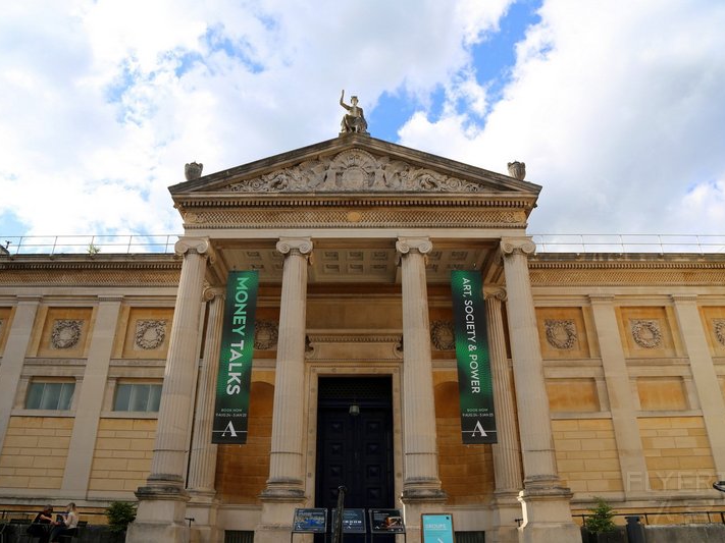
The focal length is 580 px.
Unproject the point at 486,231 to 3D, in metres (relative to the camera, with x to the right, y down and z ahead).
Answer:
(4.01, -1.28, 18.80)

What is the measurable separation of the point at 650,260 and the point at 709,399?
216 inches

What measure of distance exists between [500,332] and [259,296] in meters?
9.08

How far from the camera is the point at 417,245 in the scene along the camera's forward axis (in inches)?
728

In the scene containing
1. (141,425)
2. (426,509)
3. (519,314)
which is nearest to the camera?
(426,509)

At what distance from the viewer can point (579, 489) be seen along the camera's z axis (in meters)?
19.9

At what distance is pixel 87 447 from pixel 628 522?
17.5m

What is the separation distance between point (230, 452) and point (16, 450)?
7701mm

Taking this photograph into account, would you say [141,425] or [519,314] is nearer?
[519,314]

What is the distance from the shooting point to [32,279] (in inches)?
909

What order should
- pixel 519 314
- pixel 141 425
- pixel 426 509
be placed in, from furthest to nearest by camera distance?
1. pixel 141 425
2. pixel 519 314
3. pixel 426 509

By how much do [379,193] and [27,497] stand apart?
1605 cm

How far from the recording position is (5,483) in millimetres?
20299

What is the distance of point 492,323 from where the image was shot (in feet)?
66.5

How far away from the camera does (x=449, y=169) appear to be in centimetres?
1920

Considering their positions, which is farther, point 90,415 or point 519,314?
point 90,415

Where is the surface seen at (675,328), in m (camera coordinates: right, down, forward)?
(11.94, 2.18, 22.37)

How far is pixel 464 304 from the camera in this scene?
18.1 metres

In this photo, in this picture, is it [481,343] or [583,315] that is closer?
[481,343]

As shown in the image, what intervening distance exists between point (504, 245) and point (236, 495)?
12.5 meters

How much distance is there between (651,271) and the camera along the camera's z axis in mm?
22906

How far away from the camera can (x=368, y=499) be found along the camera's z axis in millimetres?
20210

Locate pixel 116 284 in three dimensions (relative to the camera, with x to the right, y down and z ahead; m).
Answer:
(-9.76, 0.52, 22.93)
